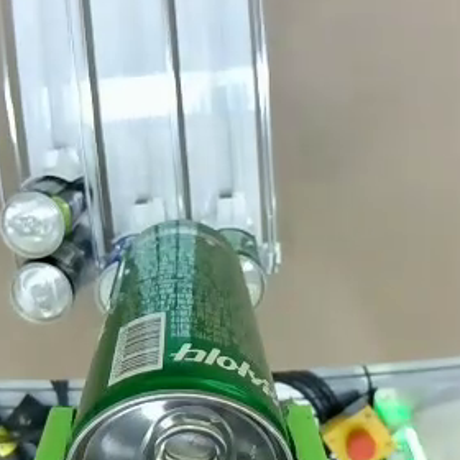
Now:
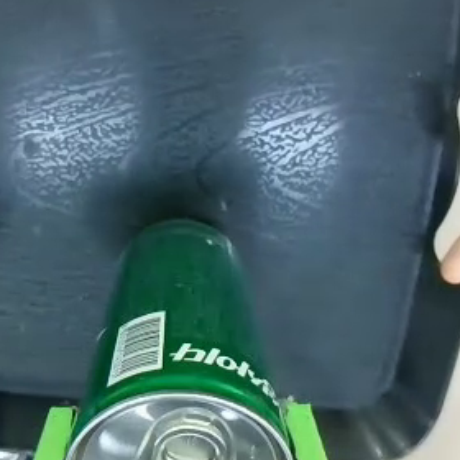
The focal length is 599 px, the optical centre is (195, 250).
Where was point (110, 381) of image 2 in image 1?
on the gripper
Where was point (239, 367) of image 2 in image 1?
on the gripper
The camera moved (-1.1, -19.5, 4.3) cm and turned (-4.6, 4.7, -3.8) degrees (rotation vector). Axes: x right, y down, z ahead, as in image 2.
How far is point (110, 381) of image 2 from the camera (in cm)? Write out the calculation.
Same point in image 1: it moves with the camera, so can't triangulate
Estimated depth ≈ 12.3 cm
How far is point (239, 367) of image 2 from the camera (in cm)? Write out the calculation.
Same point in image 1: it moves with the camera, so can't triangulate
Estimated depth ≈ 13.0 cm
